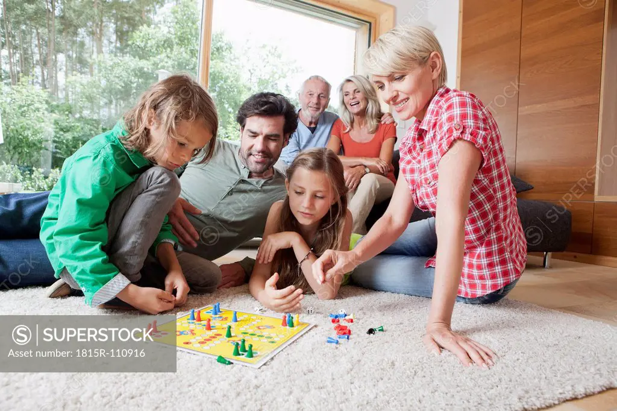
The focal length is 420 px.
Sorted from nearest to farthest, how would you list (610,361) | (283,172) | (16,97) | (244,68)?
(610,361), (283,172), (16,97), (244,68)

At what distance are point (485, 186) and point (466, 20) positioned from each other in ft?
9.92

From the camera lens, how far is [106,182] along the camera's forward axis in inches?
39.8

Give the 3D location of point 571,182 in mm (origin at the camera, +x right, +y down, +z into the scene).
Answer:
(1652, -142, 2658)

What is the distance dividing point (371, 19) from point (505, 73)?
4.60 feet

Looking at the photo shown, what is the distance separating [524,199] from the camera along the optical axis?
2.57 metres

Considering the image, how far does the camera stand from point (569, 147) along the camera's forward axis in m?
2.68

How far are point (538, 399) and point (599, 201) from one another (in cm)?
232

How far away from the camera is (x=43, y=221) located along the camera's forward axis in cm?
110

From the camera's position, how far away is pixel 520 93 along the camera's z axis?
3.02 meters

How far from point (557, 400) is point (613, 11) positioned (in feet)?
8.87

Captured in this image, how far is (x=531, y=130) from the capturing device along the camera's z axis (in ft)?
9.62

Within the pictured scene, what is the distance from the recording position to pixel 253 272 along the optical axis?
1.35m

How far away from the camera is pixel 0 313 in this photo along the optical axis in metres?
1.05

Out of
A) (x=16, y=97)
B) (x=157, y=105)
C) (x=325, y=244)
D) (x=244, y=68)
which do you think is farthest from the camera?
(x=244, y=68)

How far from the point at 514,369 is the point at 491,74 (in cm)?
298

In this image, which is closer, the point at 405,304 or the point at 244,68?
the point at 405,304

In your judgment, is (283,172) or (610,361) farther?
(283,172)

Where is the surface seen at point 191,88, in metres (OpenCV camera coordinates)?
(-0.31, -0.31, 1.13)

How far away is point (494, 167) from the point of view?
1.04 m

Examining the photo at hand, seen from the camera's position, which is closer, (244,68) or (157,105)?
(157,105)

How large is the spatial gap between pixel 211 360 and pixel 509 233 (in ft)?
2.73

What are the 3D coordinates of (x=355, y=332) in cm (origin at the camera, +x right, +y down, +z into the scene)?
(11, 30, 98)
